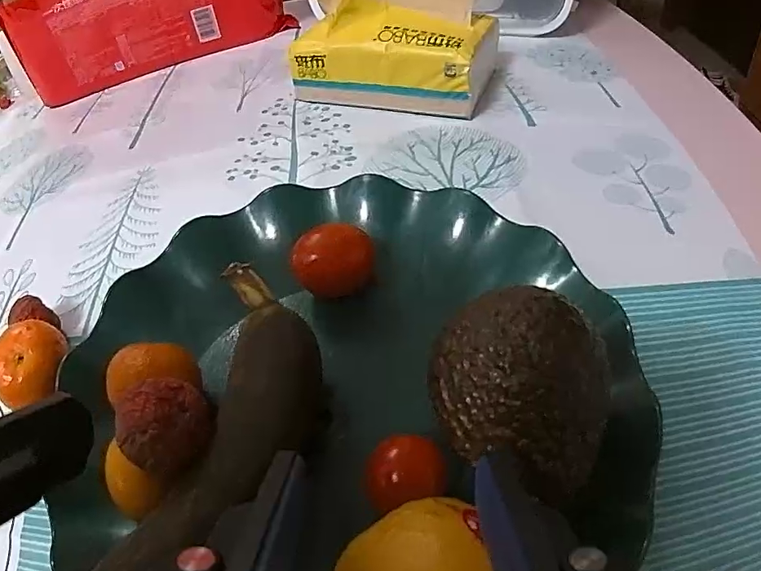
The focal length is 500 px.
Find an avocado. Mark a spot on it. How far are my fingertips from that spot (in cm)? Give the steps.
Where the fingertips would meet: at (394, 471), depth ≈ 12.9 cm
Avocado: at (516, 367), depth ≈ 13.9 cm
Forward = object depth - fingertip depth = 13.9 - 12.9 = 1.0 cm
Right of the fingertips ≈ 3.5 cm
Down from the fingertips ≈ -2.7 cm
Distance = sqrt(forward^2 + right^2 + down^2) = sqrt(1.0^2 + 3.5^2 + (-2.7)^2) = 4.5 cm
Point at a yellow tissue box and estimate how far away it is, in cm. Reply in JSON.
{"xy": [371, 55], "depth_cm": 29.2}
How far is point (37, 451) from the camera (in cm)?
7.9
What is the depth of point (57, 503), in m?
0.155
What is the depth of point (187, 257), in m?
0.225
